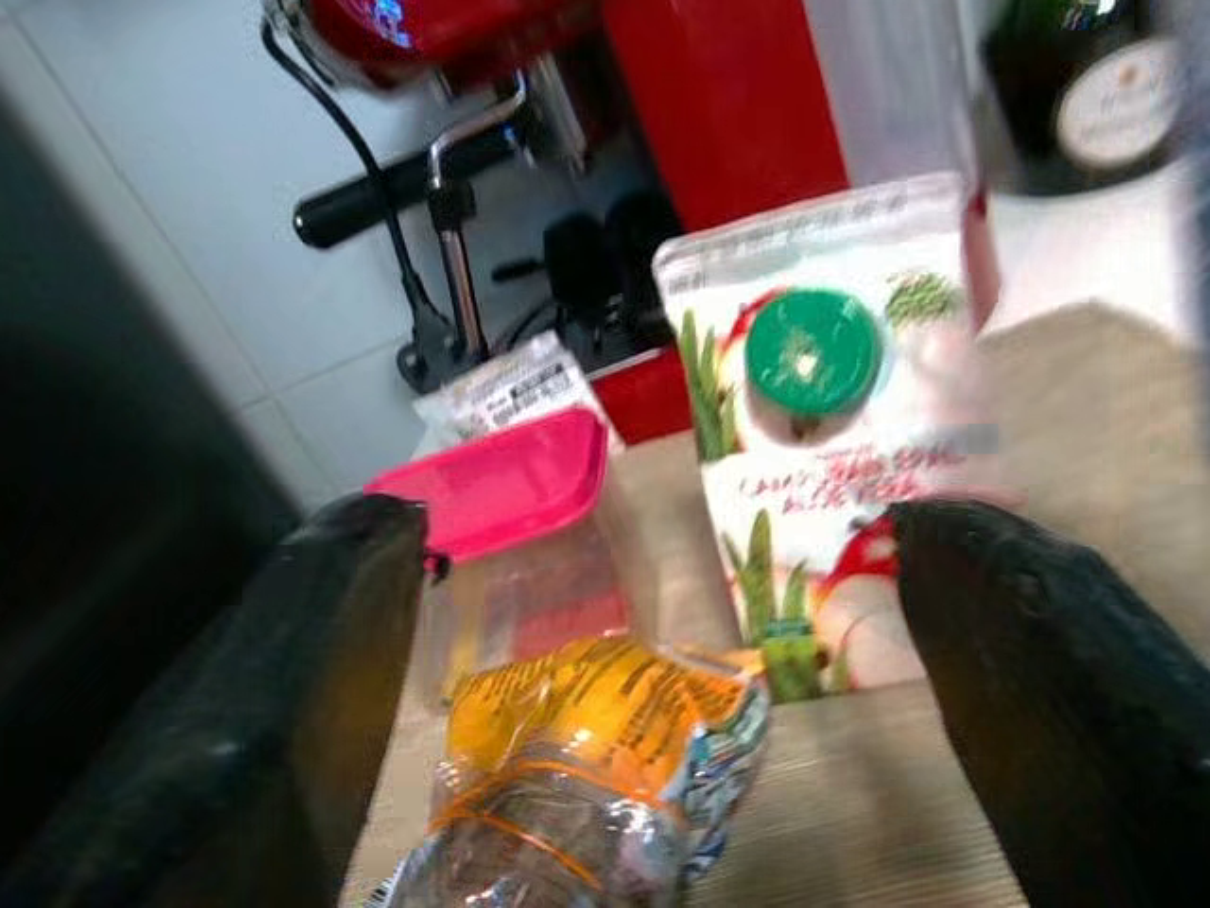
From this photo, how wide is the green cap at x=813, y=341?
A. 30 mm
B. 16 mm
A
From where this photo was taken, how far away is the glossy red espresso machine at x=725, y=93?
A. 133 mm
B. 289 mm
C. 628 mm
B
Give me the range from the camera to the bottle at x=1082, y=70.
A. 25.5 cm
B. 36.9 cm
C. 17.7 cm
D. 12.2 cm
B
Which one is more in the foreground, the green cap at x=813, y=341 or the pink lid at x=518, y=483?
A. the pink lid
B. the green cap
B
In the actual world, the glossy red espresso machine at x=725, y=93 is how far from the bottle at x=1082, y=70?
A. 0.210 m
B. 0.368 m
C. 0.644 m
A
